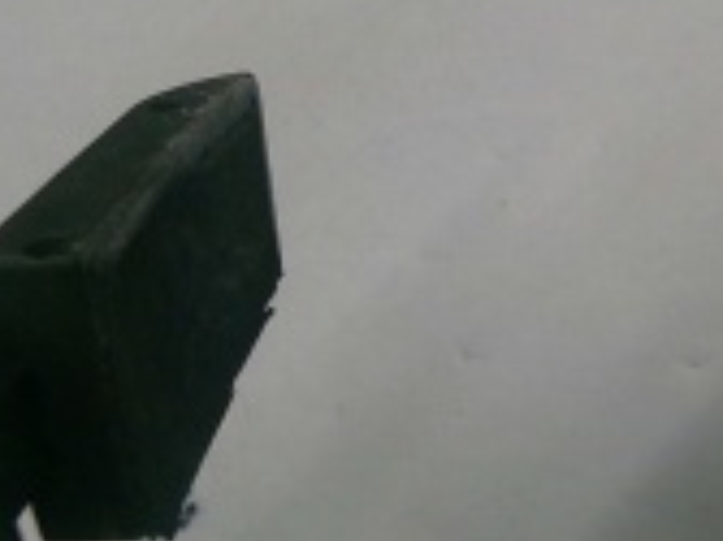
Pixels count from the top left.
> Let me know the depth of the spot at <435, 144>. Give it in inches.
About 7.1in.
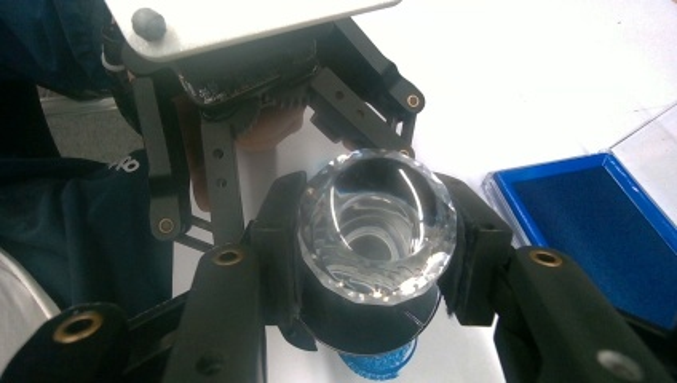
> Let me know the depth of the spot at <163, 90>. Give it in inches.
About 4.6in.
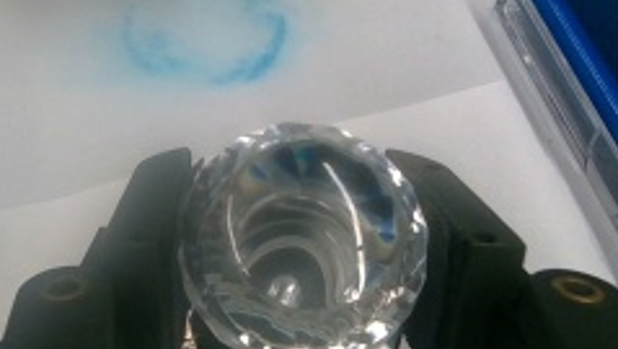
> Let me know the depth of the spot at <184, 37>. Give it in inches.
About 6.4in.
